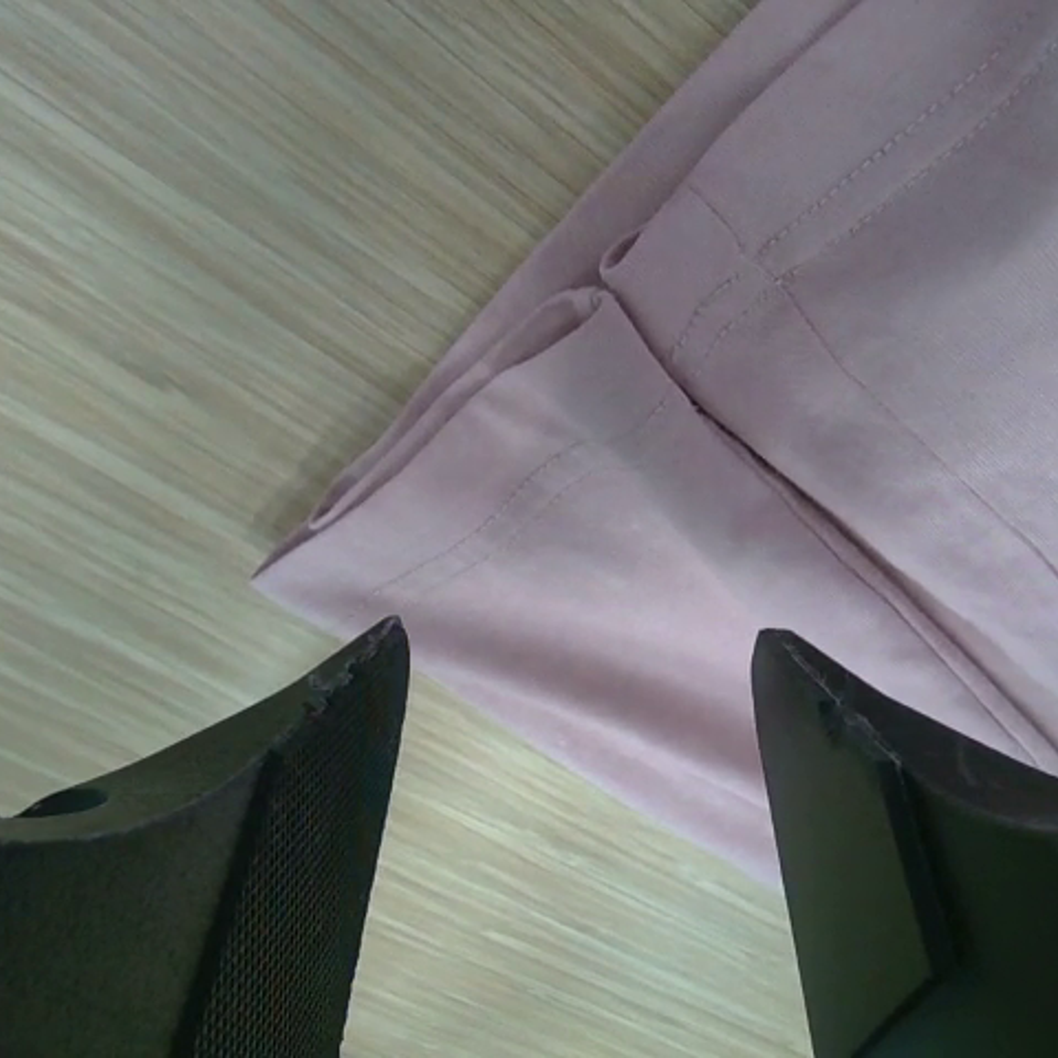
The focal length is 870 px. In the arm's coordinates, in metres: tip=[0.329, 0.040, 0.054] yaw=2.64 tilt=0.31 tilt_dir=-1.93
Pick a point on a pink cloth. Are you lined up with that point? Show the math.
Pink cloth: at (929, 386)
Going straight down, the gripper lands at: (596, 517)
Error right in the image ≈ 0.061 m
Error up in the image ≈ 0.035 m
Image right, in the arm's axes = (cos(yaw), sin(yaw)) = (cos(2.64), sin(2.64)) = (-0.877, 0.481)
Image up, in the arm's axes = (-sin(yaw), cos(yaw)) = (-0.481, -0.877)
Move = error right × image right + error up × image up = 0.061 × (-0.877, 0.481) + 0.035 × (-0.481, -0.877) = (-0.070, -0.001) m
New position = tip + move = (0.329, 0.040) + (-0.070, -0.001) = (0.259, 0.039) m
Distance to move = √((-0.070)² + (-0.001)²) = 0.070 m
Lined up (within 0.02 m)? 0.070 ≥ 0.02, so no
